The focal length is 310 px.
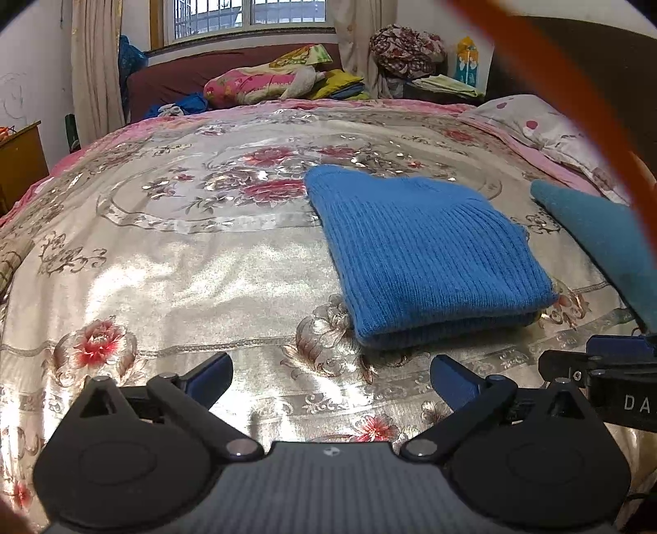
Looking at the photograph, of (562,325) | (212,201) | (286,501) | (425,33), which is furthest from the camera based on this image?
(425,33)

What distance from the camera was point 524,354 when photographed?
20.3cm

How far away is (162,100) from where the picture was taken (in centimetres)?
162.4

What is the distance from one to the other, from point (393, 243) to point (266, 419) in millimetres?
143

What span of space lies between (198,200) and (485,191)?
42.3cm

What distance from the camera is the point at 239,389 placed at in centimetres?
18.1

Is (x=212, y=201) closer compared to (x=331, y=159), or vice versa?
(x=212, y=201)

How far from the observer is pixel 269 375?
191 millimetres

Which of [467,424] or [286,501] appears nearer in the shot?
[286,501]

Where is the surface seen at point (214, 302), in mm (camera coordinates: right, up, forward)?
(-96, -13, 237)

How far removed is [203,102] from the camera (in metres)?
1.49

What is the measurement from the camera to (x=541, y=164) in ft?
2.03

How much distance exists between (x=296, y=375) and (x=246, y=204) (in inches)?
9.61

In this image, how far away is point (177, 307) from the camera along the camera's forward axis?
0.753ft

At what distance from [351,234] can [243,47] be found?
226.8cm

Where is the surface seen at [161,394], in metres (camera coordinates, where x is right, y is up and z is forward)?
(-0.051, -0.032, 0.078)

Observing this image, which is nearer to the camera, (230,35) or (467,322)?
(467,322)

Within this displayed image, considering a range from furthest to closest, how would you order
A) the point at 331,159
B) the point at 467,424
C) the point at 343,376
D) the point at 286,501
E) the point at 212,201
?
1. the point at 331,159
2. the point at 212,201
3. the point at 343,376
4. the point at 467,424
5. the point at 286,501

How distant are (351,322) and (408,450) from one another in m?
0.17

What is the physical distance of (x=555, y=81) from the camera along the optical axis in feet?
2.58

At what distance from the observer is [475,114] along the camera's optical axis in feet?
2.77

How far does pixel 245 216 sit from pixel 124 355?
0.668 ft

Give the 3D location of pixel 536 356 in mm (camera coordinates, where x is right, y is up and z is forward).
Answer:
(164, -56, 202)
